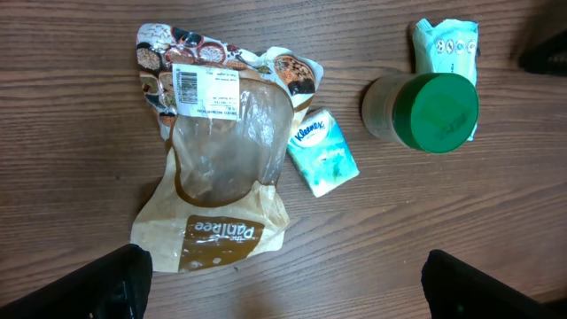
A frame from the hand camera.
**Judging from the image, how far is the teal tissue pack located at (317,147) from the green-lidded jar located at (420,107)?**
9.5cm

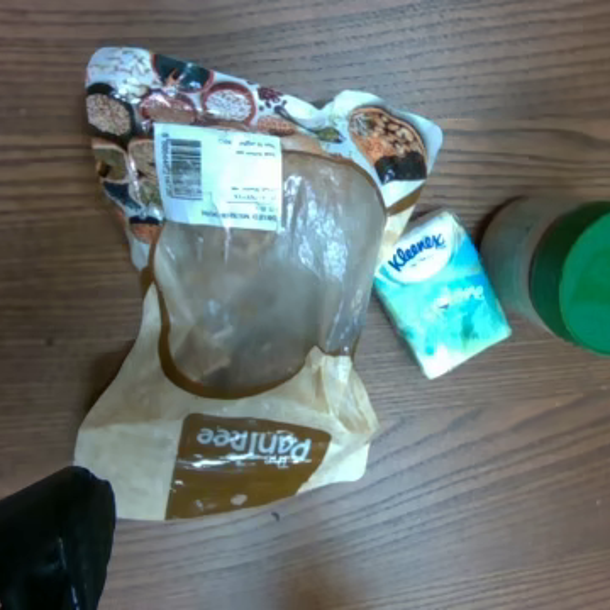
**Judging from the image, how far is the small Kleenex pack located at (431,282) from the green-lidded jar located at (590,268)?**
7.6cm

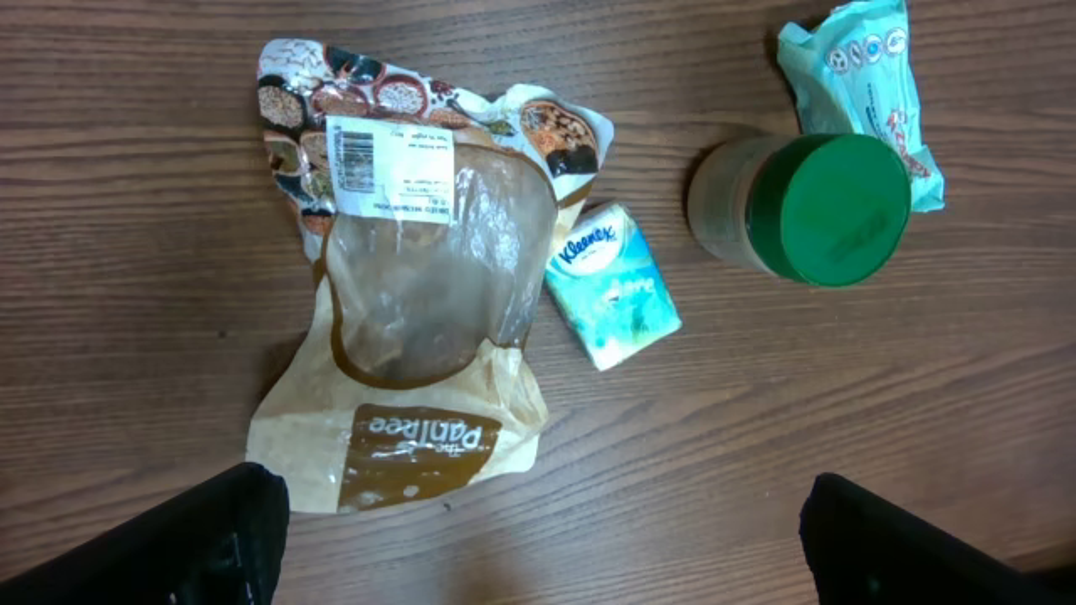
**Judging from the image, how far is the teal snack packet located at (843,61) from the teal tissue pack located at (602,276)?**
16.7cm

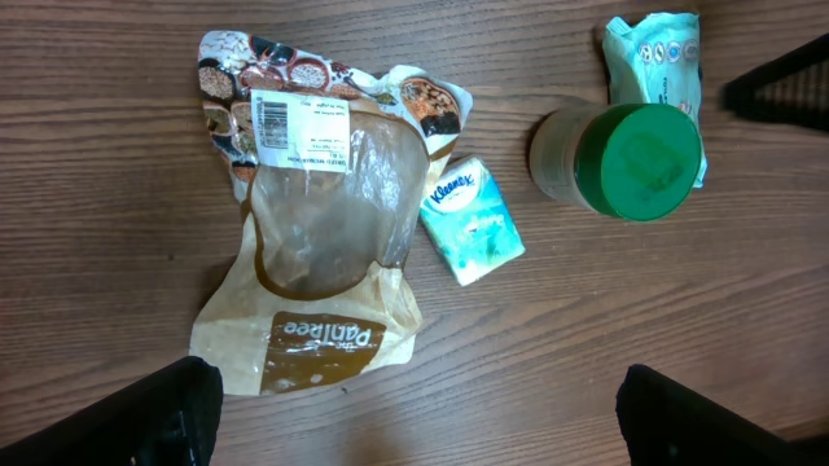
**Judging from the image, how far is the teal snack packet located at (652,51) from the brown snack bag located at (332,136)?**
22.2cm

